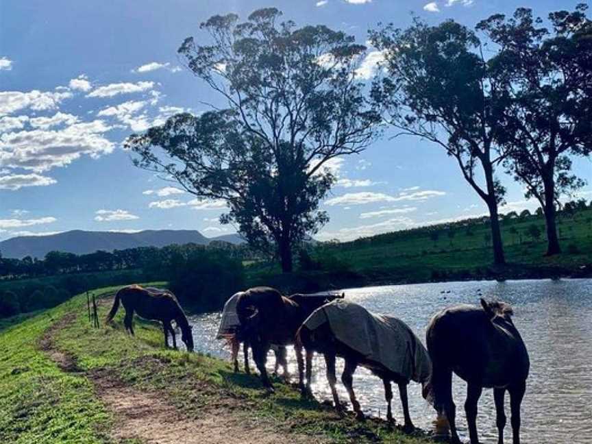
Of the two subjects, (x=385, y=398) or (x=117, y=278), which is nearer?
(x=385, y=398)

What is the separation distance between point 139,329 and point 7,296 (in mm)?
26909

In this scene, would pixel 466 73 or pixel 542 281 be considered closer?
pixel 542 281

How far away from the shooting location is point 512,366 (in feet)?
33.2

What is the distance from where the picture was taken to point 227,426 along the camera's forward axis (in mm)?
10250

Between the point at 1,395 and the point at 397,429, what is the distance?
9773 mm

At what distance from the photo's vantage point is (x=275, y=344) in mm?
15695

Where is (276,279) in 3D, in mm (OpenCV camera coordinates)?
(-1550, 4596, 48812)

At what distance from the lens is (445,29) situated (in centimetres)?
4841

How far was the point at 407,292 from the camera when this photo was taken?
38.8 m

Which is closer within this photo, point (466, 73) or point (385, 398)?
point (385, 398)

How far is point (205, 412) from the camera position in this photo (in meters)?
11.3

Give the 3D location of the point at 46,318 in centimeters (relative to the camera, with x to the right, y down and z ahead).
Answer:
(-1465, 565, 3606)

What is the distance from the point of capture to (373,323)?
11953 millimetres

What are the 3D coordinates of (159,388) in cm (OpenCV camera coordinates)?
(-298, 362, 1341)

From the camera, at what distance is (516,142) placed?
47500 mm

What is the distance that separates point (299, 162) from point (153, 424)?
143ft

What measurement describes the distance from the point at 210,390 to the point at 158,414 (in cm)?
168

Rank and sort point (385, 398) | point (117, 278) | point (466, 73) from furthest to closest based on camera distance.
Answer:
point (117, 278)
point (466, 73)
point (385, 398)

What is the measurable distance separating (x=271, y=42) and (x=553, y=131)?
2391 centimetres

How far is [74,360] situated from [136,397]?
6.78 meters

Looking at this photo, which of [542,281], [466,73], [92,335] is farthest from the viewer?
[466,73]

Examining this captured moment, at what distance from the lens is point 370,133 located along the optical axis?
53844mm
